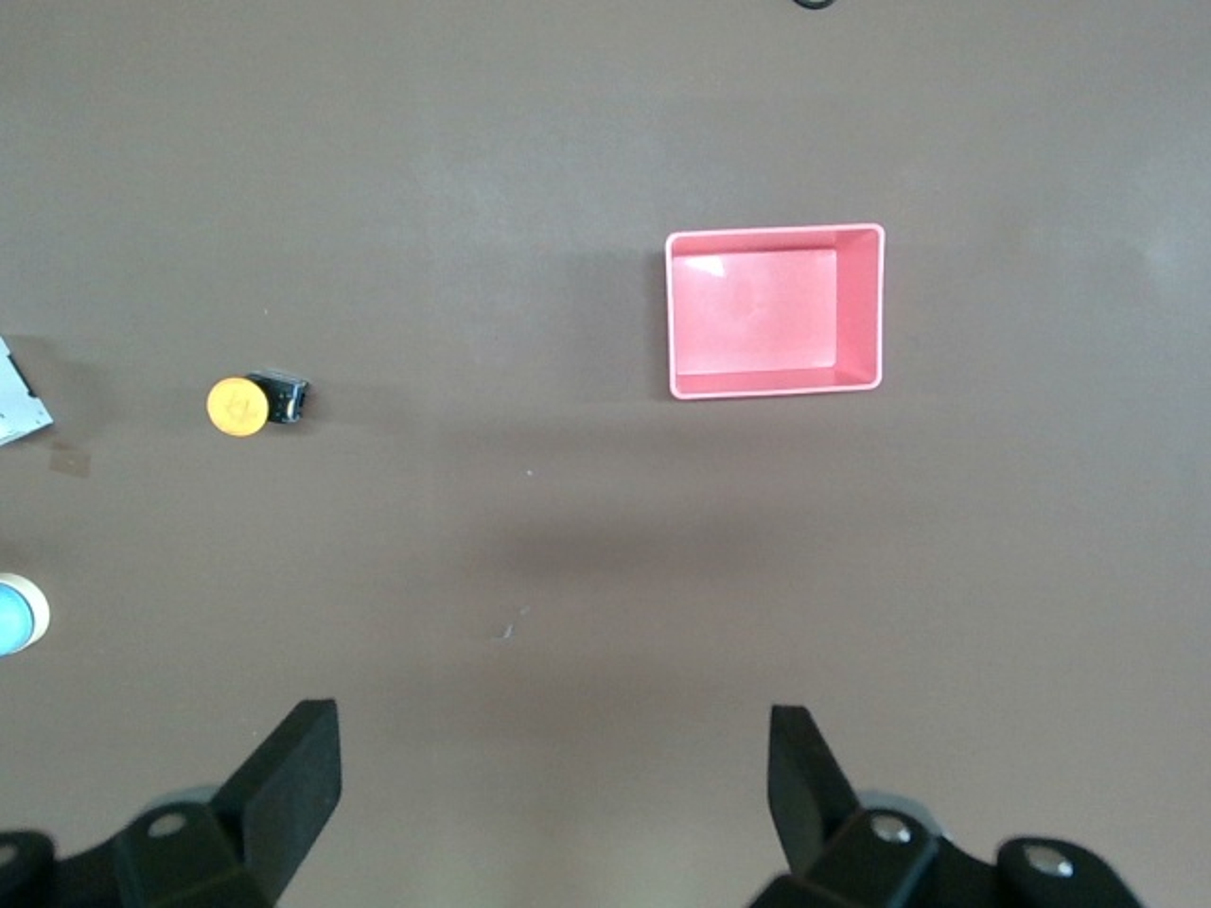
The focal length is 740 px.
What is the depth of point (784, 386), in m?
0.519
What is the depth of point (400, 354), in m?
0.556
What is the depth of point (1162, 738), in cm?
63.9
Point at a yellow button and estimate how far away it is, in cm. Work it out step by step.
Location: (237, 405)
Opposite edges: (216, 385), (258, 428)
Apparent size = √((258 - 216)² + (428 - 385)²) = 60 px
Real size ≈ 3.9 cm
Distance from the camera = focal length · real size / apparent size = 740 · 3.9 / 60 = 48.1 cm
